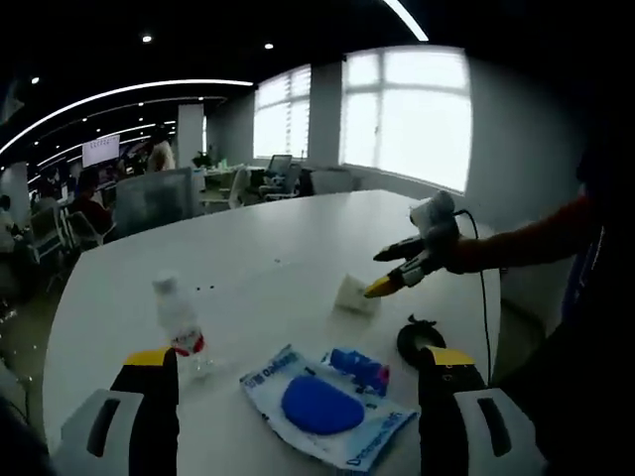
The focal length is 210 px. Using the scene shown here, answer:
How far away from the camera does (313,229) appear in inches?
28.94

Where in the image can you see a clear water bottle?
(179, 323)

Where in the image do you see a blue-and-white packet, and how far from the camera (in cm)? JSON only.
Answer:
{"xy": [322, 405], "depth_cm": 21.5}

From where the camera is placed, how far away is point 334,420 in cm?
19.2

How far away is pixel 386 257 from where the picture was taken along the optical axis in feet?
1.31

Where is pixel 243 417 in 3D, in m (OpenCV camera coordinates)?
(-0.092, 0.230, 0.211)

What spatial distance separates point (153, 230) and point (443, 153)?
241.8cm

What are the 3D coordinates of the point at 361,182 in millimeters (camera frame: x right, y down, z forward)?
(638, -837, 2482)

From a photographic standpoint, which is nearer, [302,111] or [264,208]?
[264,208]

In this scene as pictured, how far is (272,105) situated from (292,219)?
3.65m

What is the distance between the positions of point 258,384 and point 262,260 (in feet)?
1.15

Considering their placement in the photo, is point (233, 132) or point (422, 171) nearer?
point (422, 171)

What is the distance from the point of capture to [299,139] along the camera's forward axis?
3.10 metres

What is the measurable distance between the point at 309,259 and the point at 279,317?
216mm

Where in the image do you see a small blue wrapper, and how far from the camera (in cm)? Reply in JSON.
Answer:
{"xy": [357, 369], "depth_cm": 26.7}

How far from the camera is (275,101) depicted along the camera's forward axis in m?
3.21

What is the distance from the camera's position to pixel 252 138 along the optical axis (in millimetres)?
3943

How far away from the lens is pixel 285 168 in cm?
268.8

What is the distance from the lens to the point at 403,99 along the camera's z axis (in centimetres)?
173.0

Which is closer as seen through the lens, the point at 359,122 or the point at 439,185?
the point at 439,185
